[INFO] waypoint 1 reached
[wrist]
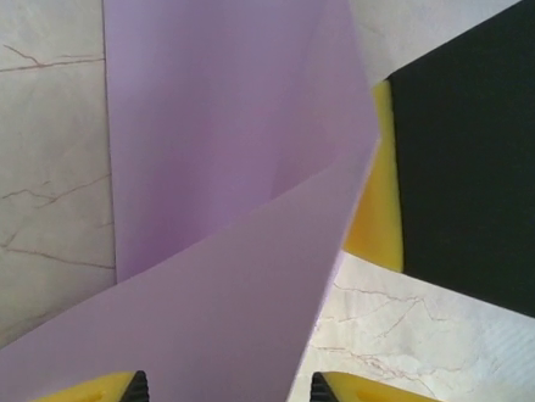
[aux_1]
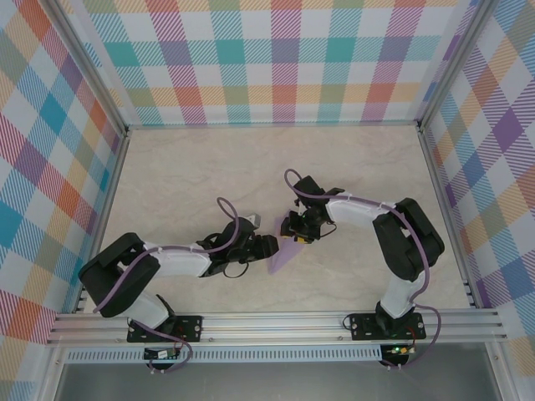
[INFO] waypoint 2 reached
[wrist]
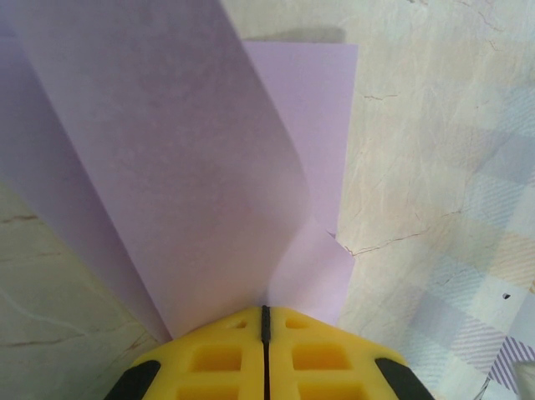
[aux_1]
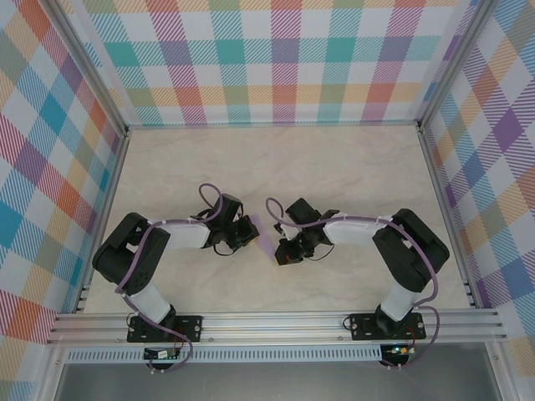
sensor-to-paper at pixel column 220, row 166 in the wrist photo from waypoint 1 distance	139 millimetres
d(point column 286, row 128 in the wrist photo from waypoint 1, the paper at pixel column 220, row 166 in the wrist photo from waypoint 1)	34 millimetres
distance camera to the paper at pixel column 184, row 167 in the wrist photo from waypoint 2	62 millimetres
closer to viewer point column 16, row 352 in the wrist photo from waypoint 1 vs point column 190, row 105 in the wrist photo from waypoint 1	point column 16, row 352 in the wrist photo from waypoint 1
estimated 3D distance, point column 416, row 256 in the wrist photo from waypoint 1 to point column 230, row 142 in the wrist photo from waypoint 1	73 millimetres
